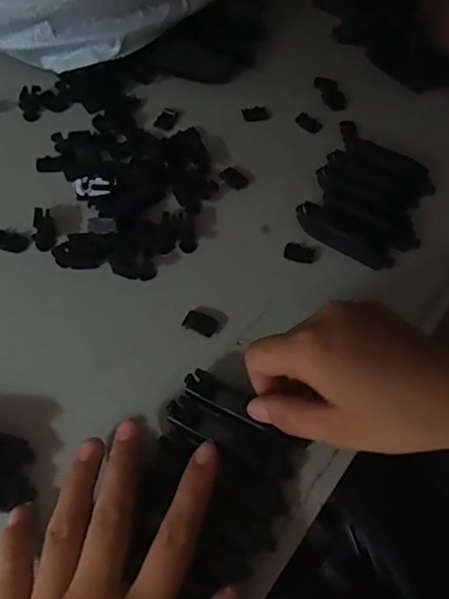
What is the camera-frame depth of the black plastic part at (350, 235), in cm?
35.5
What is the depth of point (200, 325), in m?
0.307
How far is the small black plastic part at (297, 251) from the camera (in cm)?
34.7
